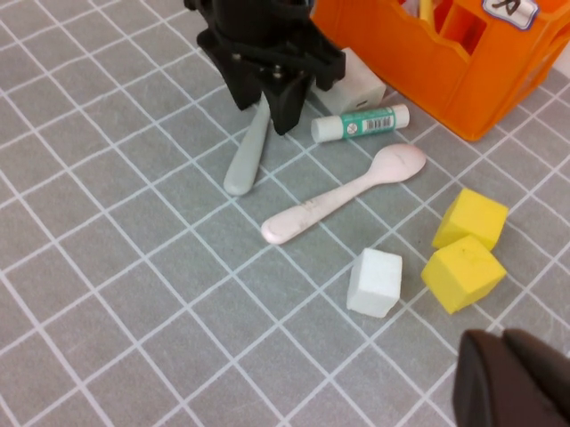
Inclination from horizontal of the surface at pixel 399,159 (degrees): 5
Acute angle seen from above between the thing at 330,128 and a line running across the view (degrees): 19
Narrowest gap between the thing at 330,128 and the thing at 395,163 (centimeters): 1.6
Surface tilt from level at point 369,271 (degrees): 2
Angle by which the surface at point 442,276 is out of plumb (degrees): 0
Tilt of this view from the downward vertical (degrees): 33
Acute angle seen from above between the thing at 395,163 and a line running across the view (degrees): 33
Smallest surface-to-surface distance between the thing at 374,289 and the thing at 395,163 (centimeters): 4.8
